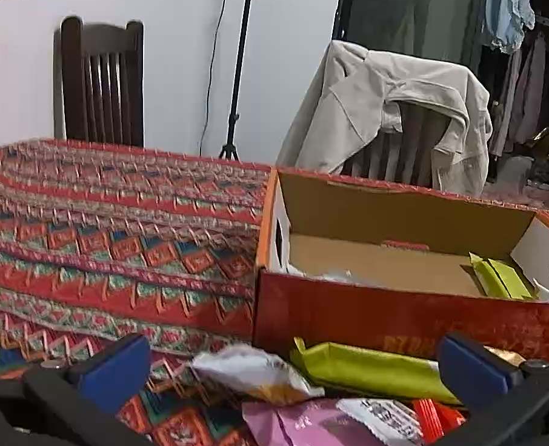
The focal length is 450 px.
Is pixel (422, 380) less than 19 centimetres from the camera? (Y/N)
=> N
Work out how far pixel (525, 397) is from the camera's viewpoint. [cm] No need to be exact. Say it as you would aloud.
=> eight centimetres
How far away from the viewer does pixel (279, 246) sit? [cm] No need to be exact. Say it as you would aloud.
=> forty centimetres
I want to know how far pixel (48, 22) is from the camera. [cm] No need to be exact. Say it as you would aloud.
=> seventy-three centimetres
